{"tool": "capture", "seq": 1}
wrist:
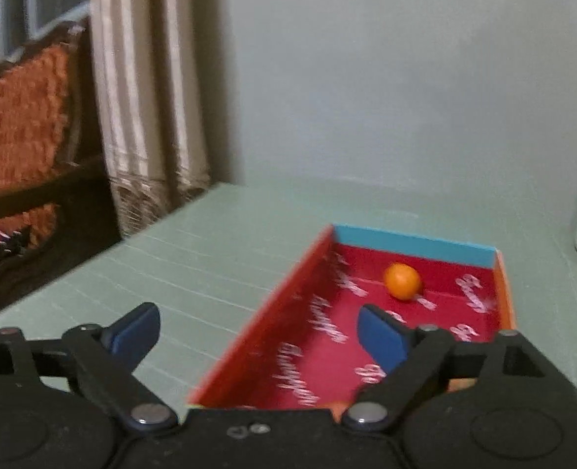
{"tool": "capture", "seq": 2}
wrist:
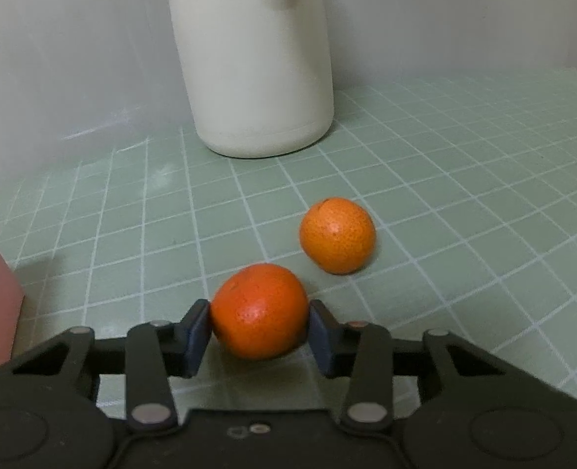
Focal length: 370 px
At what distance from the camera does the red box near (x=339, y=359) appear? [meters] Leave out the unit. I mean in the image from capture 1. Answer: 0.263
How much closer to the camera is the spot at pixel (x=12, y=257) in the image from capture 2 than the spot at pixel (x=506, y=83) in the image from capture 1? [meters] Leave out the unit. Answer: 0.192
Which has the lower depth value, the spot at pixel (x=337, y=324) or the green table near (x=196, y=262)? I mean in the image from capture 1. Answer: spot at pixel (x=337, y=324)
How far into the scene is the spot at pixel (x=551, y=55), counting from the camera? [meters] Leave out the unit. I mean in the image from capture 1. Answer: 0.368
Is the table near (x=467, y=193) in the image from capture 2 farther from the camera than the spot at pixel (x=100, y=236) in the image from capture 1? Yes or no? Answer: No.
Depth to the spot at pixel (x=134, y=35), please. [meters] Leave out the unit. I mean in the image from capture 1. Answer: 0.502
